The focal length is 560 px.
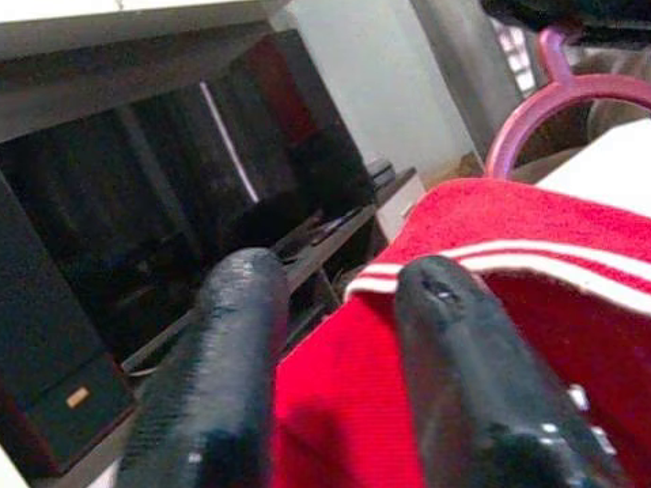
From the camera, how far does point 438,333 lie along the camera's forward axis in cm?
7.4

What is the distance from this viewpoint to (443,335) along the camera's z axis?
0.240 feet

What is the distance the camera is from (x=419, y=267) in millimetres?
90

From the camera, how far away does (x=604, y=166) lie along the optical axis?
0.906 m

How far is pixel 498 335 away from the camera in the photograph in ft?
0.230

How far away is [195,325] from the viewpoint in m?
0.074

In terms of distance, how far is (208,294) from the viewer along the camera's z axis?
0.081 meters

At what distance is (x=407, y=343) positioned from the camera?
83mm

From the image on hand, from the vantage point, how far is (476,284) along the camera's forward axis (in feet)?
0.270
